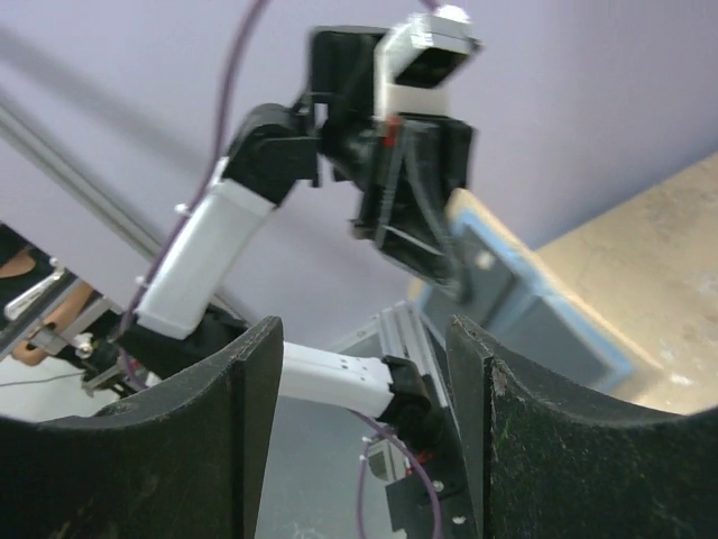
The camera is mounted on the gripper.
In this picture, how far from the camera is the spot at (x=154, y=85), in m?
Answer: It's roughly 0.597m from the lens.
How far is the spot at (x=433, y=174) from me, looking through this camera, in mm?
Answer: The depth is 298mm.
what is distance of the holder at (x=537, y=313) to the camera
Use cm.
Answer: Roughly 25.8cm from the viewpoint.
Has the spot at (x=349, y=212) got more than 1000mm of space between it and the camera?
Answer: no
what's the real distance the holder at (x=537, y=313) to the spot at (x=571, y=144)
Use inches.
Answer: My estimate is 22.6in.
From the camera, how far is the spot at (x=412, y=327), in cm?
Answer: Depth: 84.3cm.
